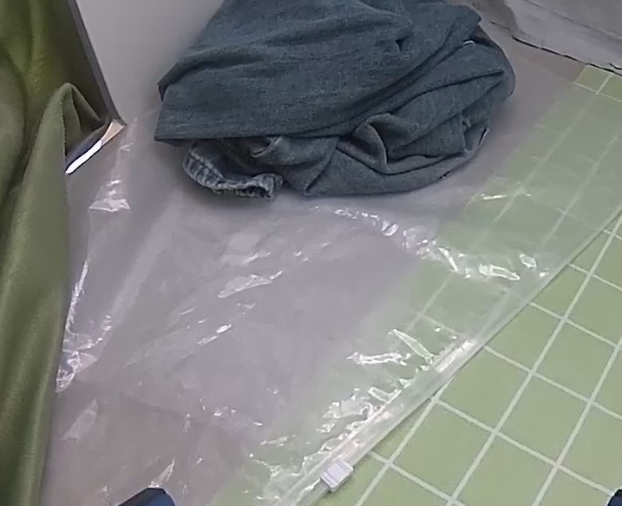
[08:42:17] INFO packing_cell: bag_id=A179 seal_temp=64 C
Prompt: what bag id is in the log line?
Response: A179

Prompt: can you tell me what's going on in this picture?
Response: a bunched-up blue denim-like garment is sitting on a clear plastic zip bag, with a green surface with white lines below and some green fabric off to the left.

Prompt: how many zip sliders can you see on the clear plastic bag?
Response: just one

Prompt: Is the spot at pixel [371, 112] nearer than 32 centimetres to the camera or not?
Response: No.

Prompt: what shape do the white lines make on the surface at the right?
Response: they make squares, like a grid.

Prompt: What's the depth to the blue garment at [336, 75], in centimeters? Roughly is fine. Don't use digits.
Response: Forty-four centimetres.

